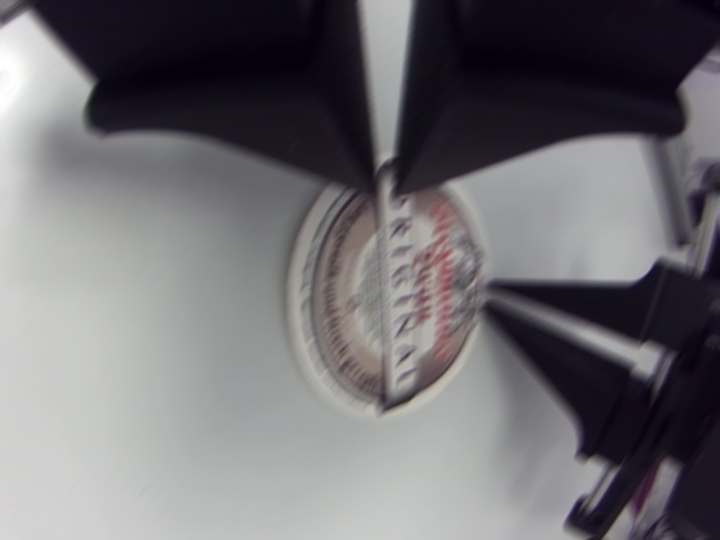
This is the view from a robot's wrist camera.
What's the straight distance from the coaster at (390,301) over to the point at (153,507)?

approx 11.3 centimetres

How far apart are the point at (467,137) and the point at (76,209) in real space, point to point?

Close to 9.8 centimetres.

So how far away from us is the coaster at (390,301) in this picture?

I'd say 15.2 centimetres.

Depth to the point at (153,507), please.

Looks like 10.0 centimetres.

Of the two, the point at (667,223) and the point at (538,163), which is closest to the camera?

Pretty sure it's the point at (538,163).

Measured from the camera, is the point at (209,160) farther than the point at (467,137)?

Yes

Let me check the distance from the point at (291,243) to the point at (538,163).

Straight line: 15.5 centimetres.

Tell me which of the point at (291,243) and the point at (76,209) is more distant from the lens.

The more distant is the point at (291,243).

